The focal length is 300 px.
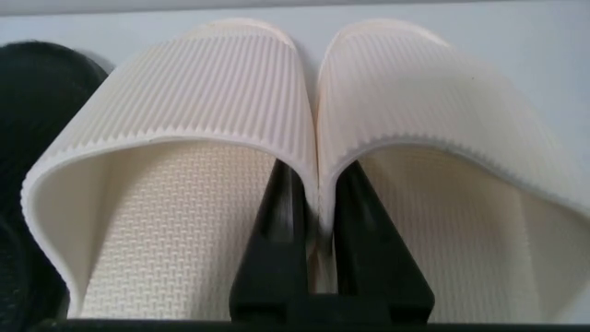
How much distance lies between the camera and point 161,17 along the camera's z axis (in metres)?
0.245

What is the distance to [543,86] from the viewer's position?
20.3 cm

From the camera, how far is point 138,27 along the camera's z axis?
0.242 meters

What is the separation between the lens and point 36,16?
24.7cm

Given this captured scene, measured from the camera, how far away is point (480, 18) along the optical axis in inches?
9.55

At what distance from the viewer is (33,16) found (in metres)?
0.247

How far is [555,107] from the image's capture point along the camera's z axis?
198mm

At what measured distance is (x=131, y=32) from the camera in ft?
0.783
